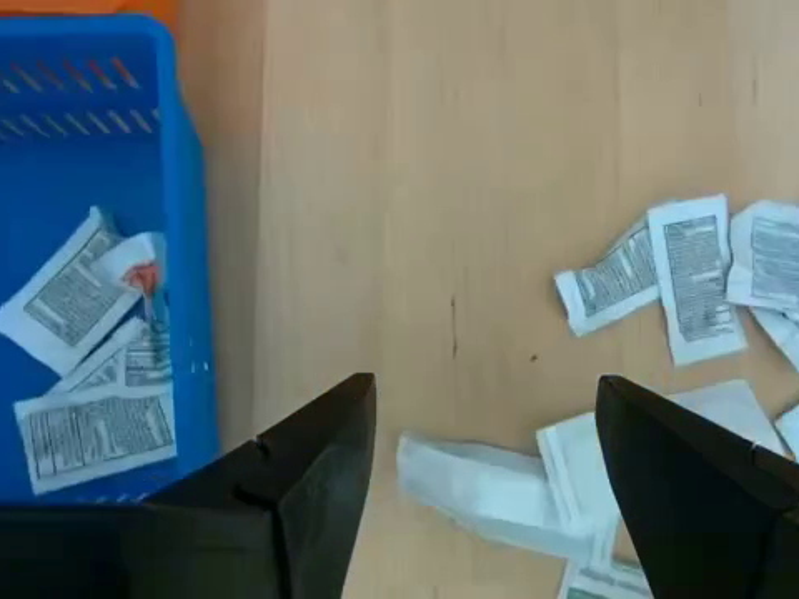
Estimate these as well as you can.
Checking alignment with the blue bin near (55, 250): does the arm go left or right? Left
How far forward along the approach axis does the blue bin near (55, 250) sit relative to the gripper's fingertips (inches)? ~3.6 inches
